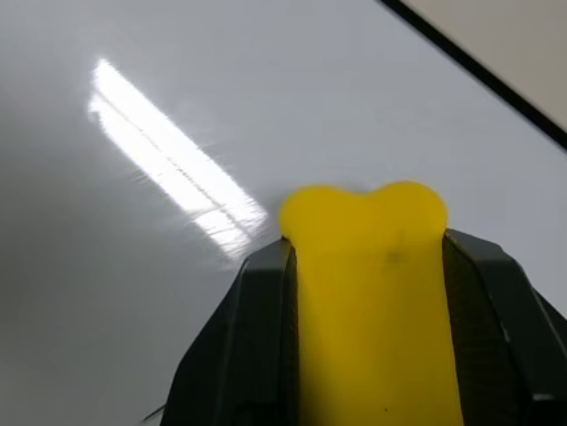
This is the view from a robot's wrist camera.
Q1. Give me the range from the camera to the spot at pixel x=530, y=342. Answer in inches. Digits only.
A1. 2.5

Q2. Depth of the spot at pixel x=19, y=71 from the viewer? Answer in inches. Digits only.
A2. 5.1

Q3. From the camera, how far is the eraser at x=374, y=326? Answer in inches. Digits only.
A3. 3.5

Q4. Find the depth of the spot at pixel x=458, y=97. Answer in inches. Digits only.
A4. 5.0

Q5. At what distance from the camera does the spot at pixel x=393, y=321 appear? Answer in inches. Digits only.
A5. 3.5

Q6. As seen in the photo, which lies farther from the camera: the spot at pixel x=546, y=139 or the spot at pixel x=426, y=334?
A6. spot at pixel x=546, y=139

